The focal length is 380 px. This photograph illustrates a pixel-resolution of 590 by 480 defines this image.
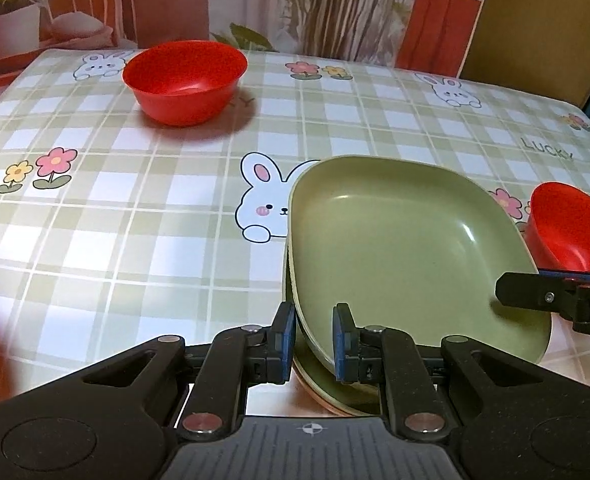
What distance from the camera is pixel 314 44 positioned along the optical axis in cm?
51.2

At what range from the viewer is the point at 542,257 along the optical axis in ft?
0.756

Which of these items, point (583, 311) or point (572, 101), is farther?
point (572, 101)

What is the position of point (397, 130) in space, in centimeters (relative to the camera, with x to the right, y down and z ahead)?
(10.7, -11.4, 37.4)

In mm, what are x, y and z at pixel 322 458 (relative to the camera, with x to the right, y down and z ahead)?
(4, 35, 53)

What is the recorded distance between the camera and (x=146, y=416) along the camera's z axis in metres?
0.061

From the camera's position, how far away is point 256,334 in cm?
11.0

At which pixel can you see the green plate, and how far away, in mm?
(401, 244), 213 mm

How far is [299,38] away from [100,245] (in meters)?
0.422

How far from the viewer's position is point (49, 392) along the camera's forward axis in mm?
62

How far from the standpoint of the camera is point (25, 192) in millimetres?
263

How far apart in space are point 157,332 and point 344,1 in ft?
1.576

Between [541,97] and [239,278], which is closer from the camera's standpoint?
[239,278]

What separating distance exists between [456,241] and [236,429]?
0.198 meters

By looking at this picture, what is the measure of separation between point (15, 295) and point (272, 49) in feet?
1.564

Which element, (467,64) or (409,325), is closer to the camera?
(409,325)

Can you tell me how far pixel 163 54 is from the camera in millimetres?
342

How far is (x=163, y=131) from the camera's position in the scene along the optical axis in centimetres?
32.8

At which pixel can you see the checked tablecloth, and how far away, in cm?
(118, 234), 25.2 cm
